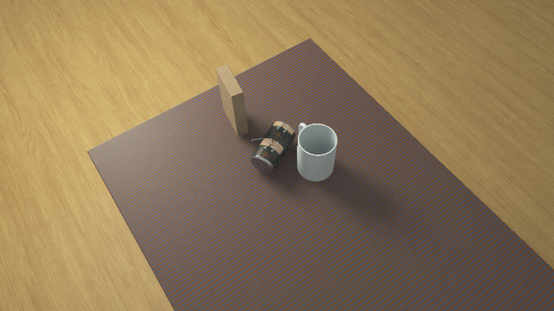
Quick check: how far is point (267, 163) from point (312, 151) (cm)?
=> 13.8
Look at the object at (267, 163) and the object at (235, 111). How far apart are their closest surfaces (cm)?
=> 5.7
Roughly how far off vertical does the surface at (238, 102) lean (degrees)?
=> 0
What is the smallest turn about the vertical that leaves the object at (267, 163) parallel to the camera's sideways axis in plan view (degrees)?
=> 62
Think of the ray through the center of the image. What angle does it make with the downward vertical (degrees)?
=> 33
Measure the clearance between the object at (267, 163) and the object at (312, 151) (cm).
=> 1.0
